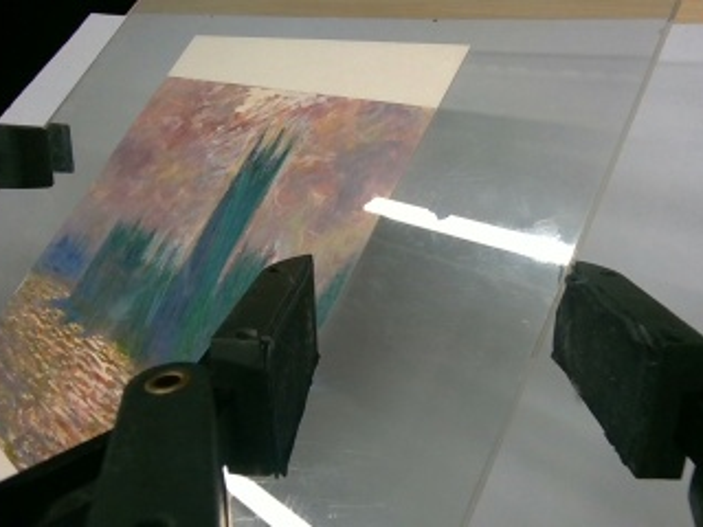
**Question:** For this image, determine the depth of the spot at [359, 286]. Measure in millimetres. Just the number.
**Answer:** 201

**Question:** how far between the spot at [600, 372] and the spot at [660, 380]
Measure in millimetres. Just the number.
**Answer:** 15

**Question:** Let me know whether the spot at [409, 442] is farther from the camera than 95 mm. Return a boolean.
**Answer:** true

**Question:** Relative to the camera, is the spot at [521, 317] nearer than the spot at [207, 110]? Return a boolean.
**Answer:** true

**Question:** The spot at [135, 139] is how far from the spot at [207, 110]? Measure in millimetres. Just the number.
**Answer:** 63

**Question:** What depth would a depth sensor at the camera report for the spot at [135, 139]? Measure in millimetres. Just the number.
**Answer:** 343

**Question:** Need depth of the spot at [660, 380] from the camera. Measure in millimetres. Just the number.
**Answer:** 65

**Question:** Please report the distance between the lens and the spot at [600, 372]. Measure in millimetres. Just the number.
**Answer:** 80

